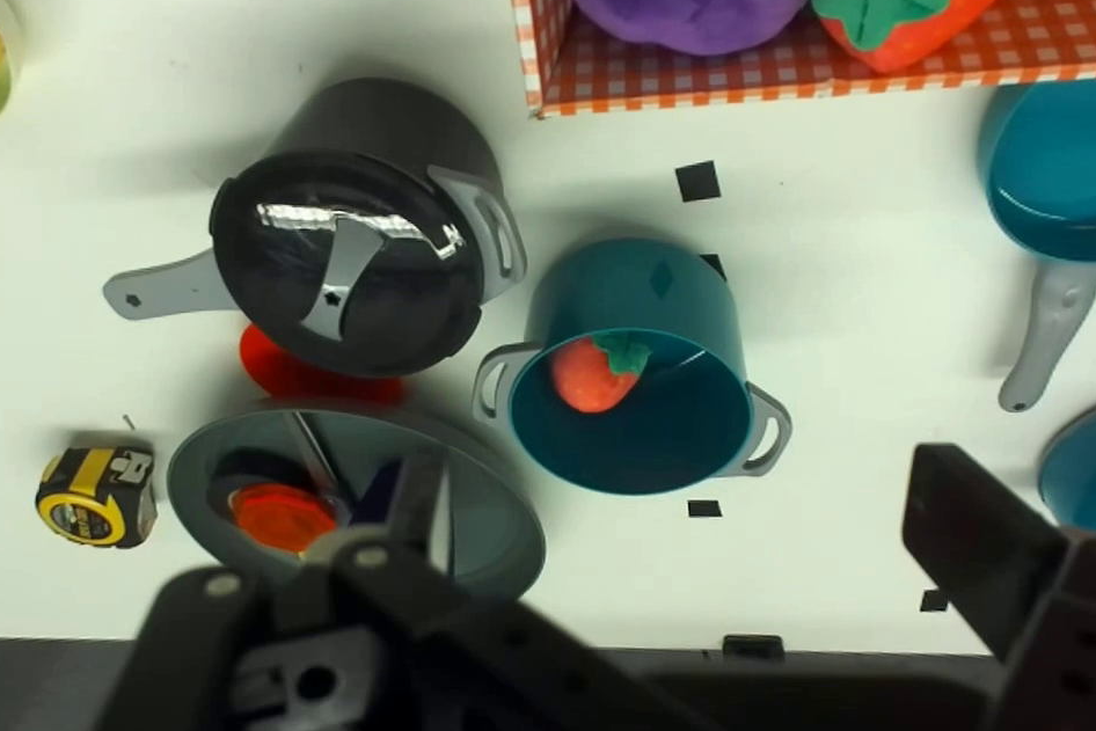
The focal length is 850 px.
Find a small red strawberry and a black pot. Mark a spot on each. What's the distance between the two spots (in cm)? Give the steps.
Small red strawberry: at (587, 379), depth ≈ 42.2 cm
Black pot: at (394, 121), depth ≈ 34.1 cm
Difference in the image plane ≈ 13.5 cm
Depth difference = 42.2 - 34.1 = 8.1 cm
Total distance = sqrt(difference in the image plane^2 + depth difference^2) = sqrt(13.5^2 + 8.1^2) = 15.7 cm
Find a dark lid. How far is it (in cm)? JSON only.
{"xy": [397, 292], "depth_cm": 34.6}
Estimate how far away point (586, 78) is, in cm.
27.9
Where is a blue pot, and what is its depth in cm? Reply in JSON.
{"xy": [634, 292], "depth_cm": 38.2}
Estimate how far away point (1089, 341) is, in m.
0.44
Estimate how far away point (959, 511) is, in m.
0.14
